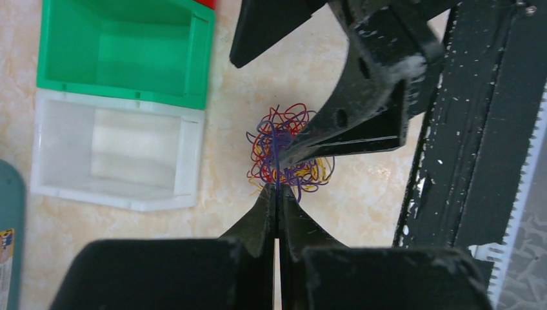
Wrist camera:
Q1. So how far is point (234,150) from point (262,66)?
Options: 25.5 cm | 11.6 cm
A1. 11.6 cm

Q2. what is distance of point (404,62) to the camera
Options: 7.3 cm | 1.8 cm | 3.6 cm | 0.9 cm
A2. 7.3 cm

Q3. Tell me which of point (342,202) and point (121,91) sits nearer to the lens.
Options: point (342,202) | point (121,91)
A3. point (121,91)

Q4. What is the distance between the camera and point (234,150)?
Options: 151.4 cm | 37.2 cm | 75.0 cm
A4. 37.2 cm

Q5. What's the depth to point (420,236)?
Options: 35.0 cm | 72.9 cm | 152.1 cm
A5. 35.0 cm

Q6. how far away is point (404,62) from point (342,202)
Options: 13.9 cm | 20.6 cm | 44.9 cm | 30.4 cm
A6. 30.4 cm

